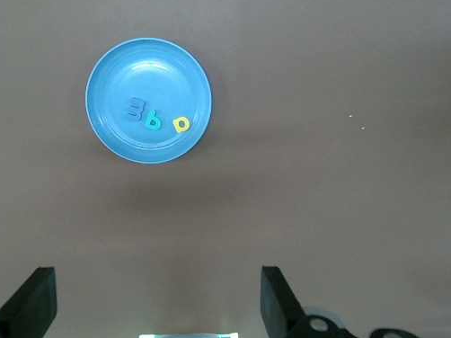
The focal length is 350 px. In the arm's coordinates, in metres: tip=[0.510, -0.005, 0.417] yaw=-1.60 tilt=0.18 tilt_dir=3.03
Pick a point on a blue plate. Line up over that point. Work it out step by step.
Blue plate: at (147, 97)
Going straight down, the gripper lands at: (178, 111)
Offset right in the picture ≈ -0.050 m
Offset up in the picture ≈ 0.025 m
Picture right, in the arm's axes = (cos(yaw), sin(yaw)) = (cos(-1.60), sin(-1.60)) = (-0.029, -1.000)
Picture up, in the arm's axes = (-sin(yaw), cos(yaw)) = (1.000, -0.029)
Move = offset right · picture right + offset up · picture up = -0.050 · (-0.029, -1.000) + 0.025 · (1.000, -0.029) = (0.026, 0.049) m
Target = tip + move = (0.510, -0.005) + (0.026, 0.049) = (0.536, 0.044) m
Length of the move = √(0.026² + 0.049²) = 0.055 m
Already lined up (within 0.02 m)? 0.055 ≥ 0.02, so no
